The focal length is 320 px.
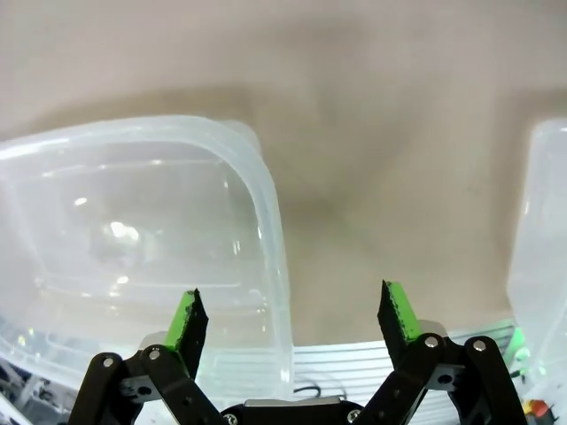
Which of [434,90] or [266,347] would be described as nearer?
[434,90]

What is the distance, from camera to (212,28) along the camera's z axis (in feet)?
0.576

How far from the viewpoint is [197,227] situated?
0.246 metres

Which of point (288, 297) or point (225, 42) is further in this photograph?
point (288, 297)

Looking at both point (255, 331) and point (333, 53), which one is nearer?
point (333, 53)

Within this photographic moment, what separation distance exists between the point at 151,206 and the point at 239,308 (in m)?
0.120

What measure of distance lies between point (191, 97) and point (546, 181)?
0.928 feet

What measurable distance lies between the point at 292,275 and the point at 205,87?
0.160 metres

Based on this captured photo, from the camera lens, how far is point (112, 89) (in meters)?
0.197

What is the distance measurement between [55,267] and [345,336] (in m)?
0.314

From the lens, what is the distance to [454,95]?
18.2cm

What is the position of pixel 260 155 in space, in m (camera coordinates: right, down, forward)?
(-0.016, -0.043, 0.215)

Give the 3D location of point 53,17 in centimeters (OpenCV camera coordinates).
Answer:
(-18.0, -15.8, 16.7)

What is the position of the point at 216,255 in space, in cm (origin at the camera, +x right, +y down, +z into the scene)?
(-5.5, 3.0, 25.7)

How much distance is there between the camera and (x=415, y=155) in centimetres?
20.5

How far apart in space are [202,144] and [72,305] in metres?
0.264

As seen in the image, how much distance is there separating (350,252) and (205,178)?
12.4 cm

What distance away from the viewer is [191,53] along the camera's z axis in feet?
0.603

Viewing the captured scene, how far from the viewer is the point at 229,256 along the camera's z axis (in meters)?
0.256

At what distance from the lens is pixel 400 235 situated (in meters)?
0.236

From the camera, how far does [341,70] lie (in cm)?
18.4
